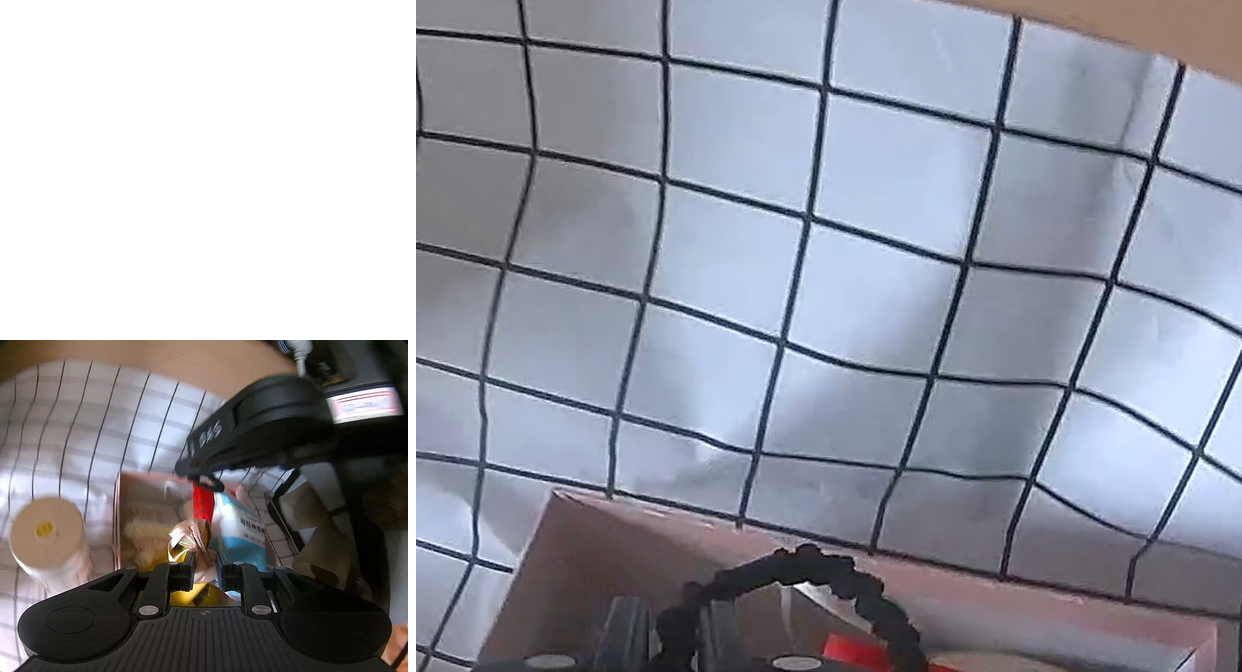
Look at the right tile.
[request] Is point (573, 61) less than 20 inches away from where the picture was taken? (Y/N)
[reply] Y
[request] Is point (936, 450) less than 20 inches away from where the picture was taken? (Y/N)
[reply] Y
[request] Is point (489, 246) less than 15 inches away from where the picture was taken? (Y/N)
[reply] Y
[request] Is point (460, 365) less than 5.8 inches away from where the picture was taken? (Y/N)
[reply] N
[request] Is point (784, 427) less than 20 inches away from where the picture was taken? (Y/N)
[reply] Y
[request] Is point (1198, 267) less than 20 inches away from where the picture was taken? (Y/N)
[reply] Y
